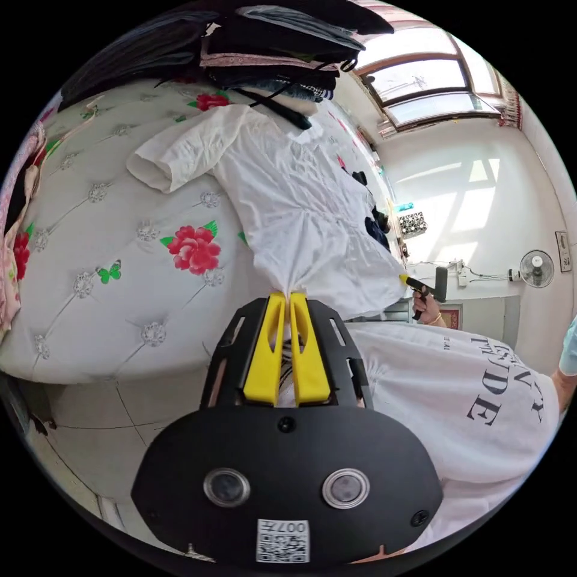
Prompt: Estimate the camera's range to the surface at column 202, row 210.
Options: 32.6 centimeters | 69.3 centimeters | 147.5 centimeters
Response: 32.6 centimeters

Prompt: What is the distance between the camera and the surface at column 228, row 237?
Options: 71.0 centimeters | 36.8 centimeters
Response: 36.8 centimeters

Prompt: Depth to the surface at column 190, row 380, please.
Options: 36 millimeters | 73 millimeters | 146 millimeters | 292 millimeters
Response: 292 millimeters

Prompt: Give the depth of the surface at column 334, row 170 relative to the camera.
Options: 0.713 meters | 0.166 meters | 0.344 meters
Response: 0.713 meters

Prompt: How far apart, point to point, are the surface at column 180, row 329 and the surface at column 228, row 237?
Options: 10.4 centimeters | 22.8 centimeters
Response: 22.8 centimeters

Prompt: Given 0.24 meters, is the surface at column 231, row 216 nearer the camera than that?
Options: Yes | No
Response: No

